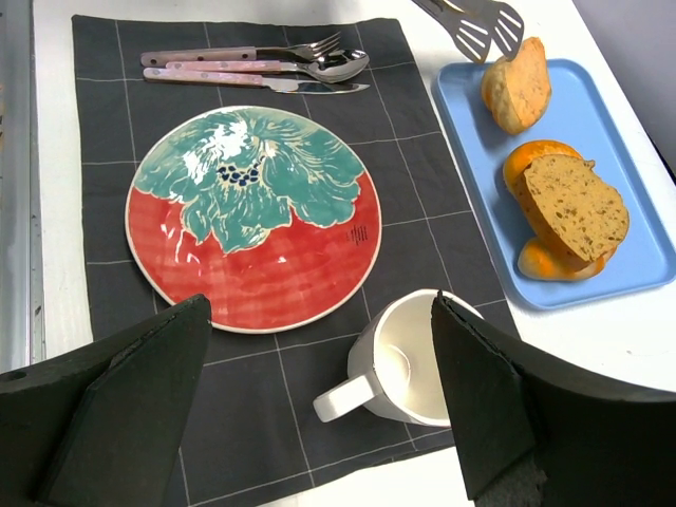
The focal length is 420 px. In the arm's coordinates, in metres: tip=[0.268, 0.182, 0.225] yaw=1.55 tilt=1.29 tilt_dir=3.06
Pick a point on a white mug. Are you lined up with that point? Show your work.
White mug: pixel (406, 364)
Where the gripper would land if it went straight down: (272, 375)
Error right in the picture ≈ 0.110 m
Error up in the picture ≈ 0.011 m
Picture right, in the arm's axes = (cos(yaw), sin(yaw)) = (cos(1.55), sin(1.55)) = (0.021, 1.000)
Picture up, in the arm's axes = (-sin(yaw), cos(yaw)) = (-1.000, 0.021)
Move = error right * picture right + error up * picture up = 0.110 * (0.021, 1.000) + 0.011 * (-1.000, 0.021) = (-0.009, 0.110) m
Target = tip + move = (0.268, 0.182) + (-0.009, 0.110) = (0.259, 0.292) m
Length of the move = sqrt((-0.009)^2 + 0.110^2) = 0.110 m
Lined up (within 0.02 m)? 0.110 >= 0.02, so no
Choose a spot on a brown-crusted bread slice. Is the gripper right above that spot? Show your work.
Brown-crusted bread slice: pixel (576, 206)
Where the gripper would land if it went straight down: (272, 375)
Error right in the picture ≈ 0.268 m
Error up in the picture ≈ 0.157 m
Picture right, in the arm's axes = (cos(yaw), sin(yaw)) = (cos(1.55), sin(1.55)) = (0.021, 1.000)
Picture up, in the arm's axes = (-sin(yaw), cos(yaw)) = (-1.000, 0.021)
Move = error right * picture right + error up * picture up = 0.268 * (0.021, 1.000) + 0.157 * (-1.000, 0.021) = (-0.151, 0.271) m
Target = tip + move = (0.268, 0.182) + (-0.151, 0.271) = (0.117, 0.453) m
Length of the move = sqrt((-0.151)^2 + 0.271^2) = 0.310 m
Lined up (within 0.02 m)? 0.310 >= 0.02, so no
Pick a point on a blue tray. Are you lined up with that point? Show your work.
Blue tray: pixel (465, 115)
Where the gripper would land if it went straight down: (272, 375)
Error right in the picture ≈ 0.200 m
Error up in the picture ≈ 0.299 m
Picture right, in the arm's axes = (cos(yaw), sin(yaw)) = (cos(1.55), sin(1.55)) = (0.021, 1.000)
Picture up, in the arm's axes = (-sin(yaw), cos(yaw)) = (-1.000, 0.021)
Move = error right * picture right + error up * picture up = 0.200 * (0.021, 1.000) + 0.299 * (-1.000, 0.021) = (-0.295, 0.206) m
Target = tip + move = (0.268, 0.182) + (-0.295, 0.206) = (-0.027, 0.388) m
Length of the move = sqrt((-0.295)^2 + 0.206^2) = 0.360 m
Lined up (within 0.02 m)? 0.360 >= 0.02, so no
